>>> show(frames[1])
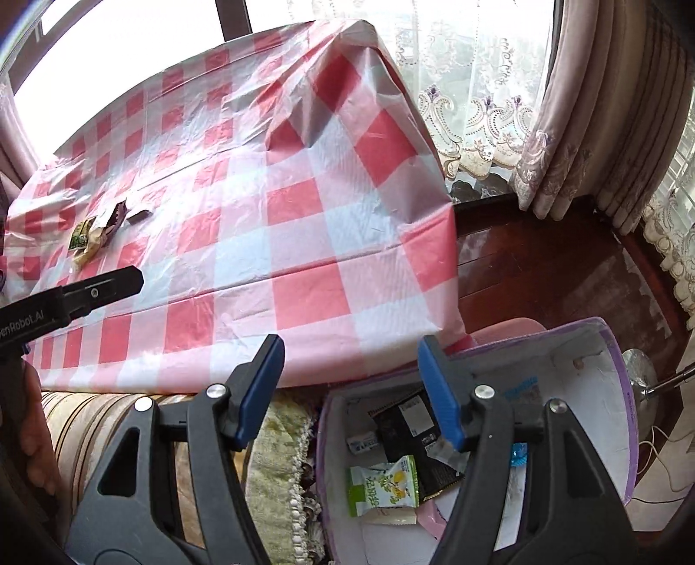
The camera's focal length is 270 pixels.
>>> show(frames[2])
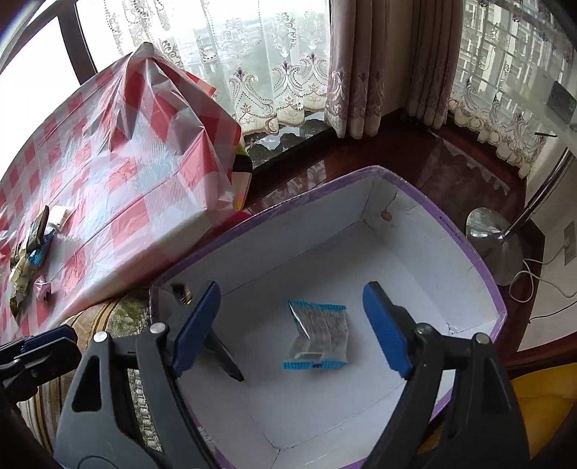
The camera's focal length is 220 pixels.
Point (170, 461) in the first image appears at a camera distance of 5 centimetres.
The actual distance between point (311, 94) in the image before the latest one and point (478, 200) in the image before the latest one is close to 93 centimetres.
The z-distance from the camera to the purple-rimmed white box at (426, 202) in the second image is 22 centimetres.
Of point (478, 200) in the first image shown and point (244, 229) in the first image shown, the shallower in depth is point (244, 229) in the first image shown.
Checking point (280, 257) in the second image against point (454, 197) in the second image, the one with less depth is point (280, 257) in the second image.
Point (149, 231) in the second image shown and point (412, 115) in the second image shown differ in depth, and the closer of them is point (149, 231) in the second image shown.
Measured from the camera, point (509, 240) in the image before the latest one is 101 centimetres away.
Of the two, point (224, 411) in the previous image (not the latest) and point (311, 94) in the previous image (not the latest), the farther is point (311, 94) in the previous image (not the latest).
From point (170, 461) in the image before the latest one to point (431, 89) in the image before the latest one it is 97 centimetres.
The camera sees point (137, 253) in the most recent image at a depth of 18 centimetres.
